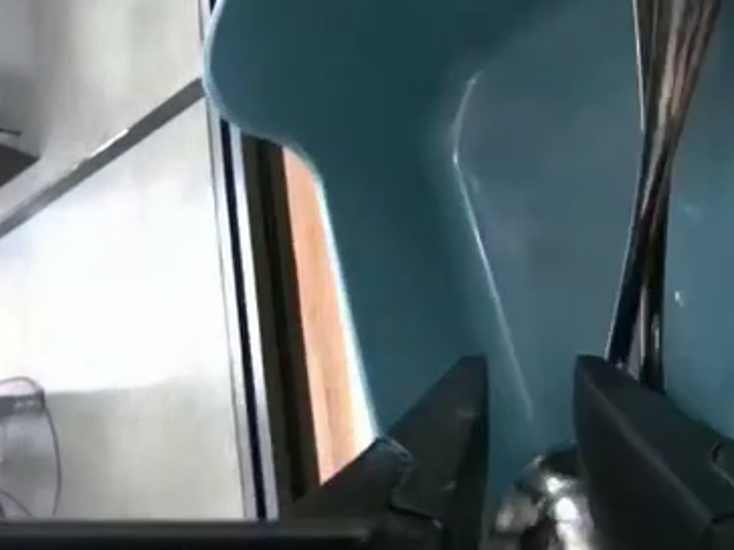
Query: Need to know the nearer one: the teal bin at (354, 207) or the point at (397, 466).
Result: The point at (397, 466) is closer.
